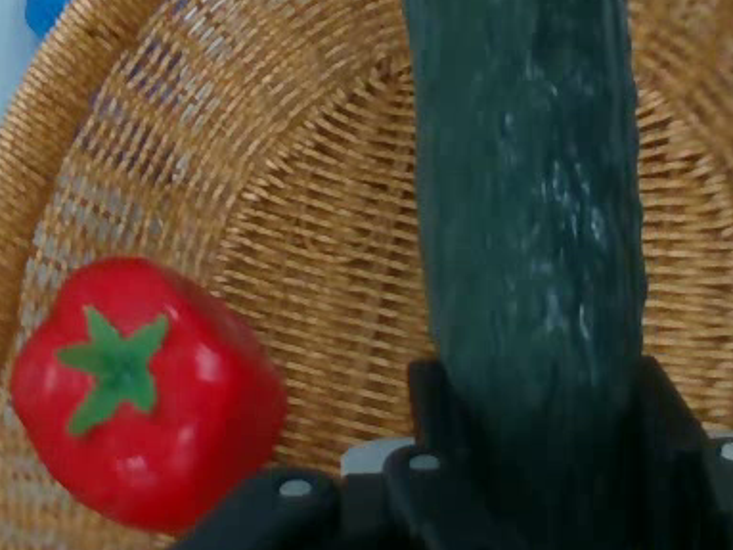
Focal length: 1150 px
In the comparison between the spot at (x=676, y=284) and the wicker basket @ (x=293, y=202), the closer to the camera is the spot at (x=676, y=284).
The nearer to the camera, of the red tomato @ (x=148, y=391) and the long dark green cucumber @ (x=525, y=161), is the long dark green cucumber.
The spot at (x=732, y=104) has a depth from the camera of 0.331 metres.
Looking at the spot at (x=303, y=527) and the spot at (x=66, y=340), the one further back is the spot at (x=66, y=340).
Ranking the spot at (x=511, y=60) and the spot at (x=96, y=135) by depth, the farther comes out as the spot at (x=96, y=135).
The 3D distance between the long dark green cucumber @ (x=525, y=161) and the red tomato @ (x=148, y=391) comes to 0.172 metres.
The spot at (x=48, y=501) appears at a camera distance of 0.355 metres.
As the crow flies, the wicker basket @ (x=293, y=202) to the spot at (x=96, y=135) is 0.067 metres.
